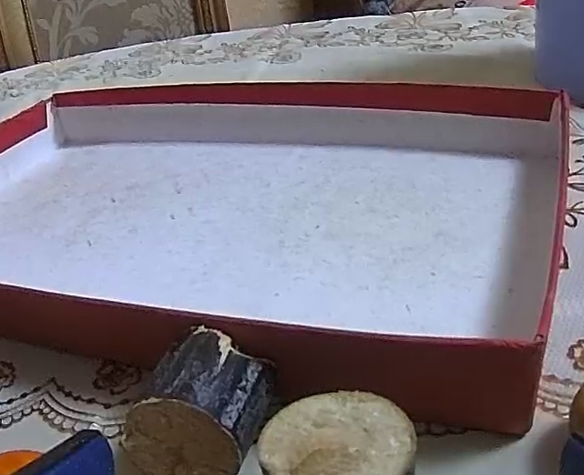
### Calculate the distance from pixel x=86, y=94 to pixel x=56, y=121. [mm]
roughly 29mm

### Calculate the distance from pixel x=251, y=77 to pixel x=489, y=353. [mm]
roughly 382mm

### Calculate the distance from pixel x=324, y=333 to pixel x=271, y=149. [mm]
roughly 207mm

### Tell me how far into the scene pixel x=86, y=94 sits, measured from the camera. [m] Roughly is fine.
Pixel x=86, y=94 sits about 0.41m away.

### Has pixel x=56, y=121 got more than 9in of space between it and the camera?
yes

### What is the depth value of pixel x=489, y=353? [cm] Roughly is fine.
Depth: 16cm.

